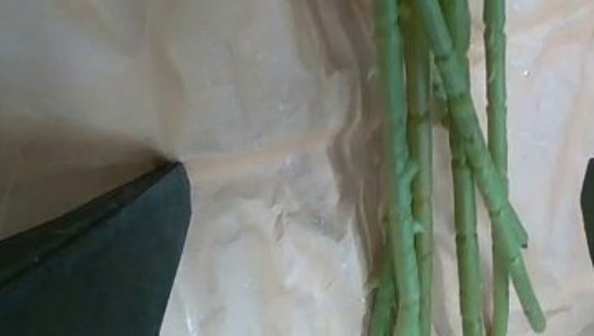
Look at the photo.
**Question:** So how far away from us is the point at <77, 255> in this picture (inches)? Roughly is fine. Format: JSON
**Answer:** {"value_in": 4}

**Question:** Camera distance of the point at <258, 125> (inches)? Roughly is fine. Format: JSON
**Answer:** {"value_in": 6}

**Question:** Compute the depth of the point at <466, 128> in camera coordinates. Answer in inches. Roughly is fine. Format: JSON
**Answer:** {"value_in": 7}

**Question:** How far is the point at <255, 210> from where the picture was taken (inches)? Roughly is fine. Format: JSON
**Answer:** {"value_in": 6}

